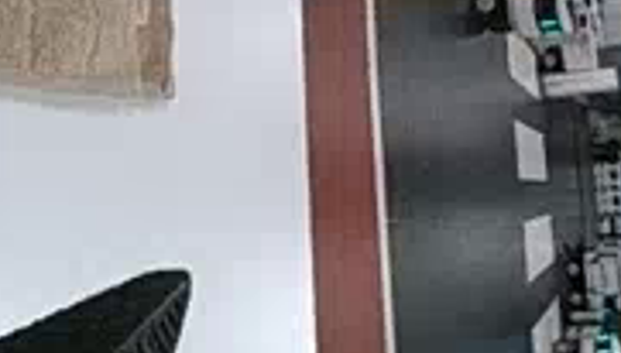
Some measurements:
1. Of the two, point (488, 330) and point (269, 193), which is closest to the camera?
point (269, 193)
2. quick q: point (272, 18) under 1 foot from the cam?
No
3. Is the separation between point (437, 341) and the camera under 20 feet?
Yes
4. Can you tell how far point (502, 166) is from the camera (feet)? Digits only.
19.3
5. For the log: distance between point (437, 341) and point (488, 330) (feet)? Digits only.
4.1
